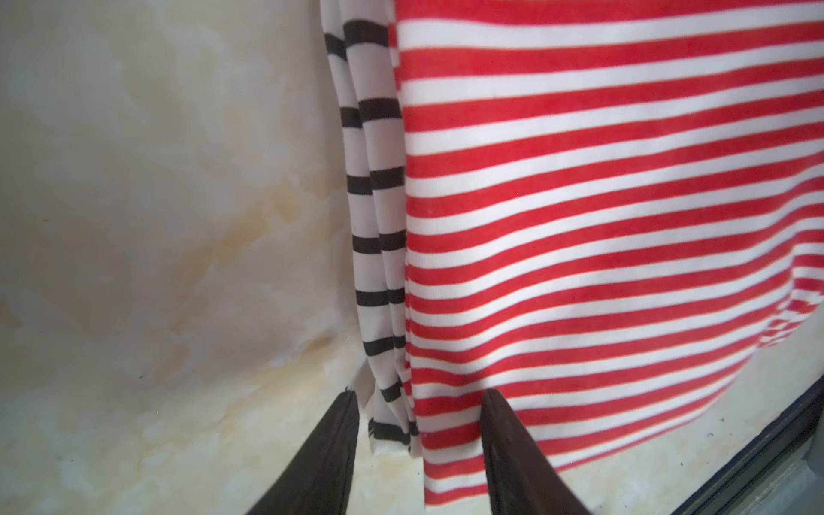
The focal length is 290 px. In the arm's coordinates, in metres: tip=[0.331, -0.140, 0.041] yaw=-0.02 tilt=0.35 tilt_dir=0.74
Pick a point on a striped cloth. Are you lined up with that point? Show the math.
Striped cloth: at (616, 131)
Spot straight below the gripper: (411, 414)
Offset right in the picture ≈ 0.055 m
Offset up in the picture ≈ 0.083 m
Picture right, in the arm's axes = (cos(yaw), sin(yaw)) = (cos(-0.02), sin(-0.02)) = (1.000, -0.020)
Picture up, in the arm's axes = (-sin(yaw), cos(yaw)) = (0.020, 1.000)
Move = offset right × picture right + offset up × picture up = 0.055 × (1.000, -0.020) + 0.083 × (0.020, 1.000) = (0.057, 0.082) m
Goal = tip + move = (0.331, -0.140) + (0.057, 0.082) = (0.388, -0.058) m
Length of the move = √(0.057² + 0.082²) = 0.100 m
Lined up (within 0.02 m)? 0.100 ≥ 0.02, so no
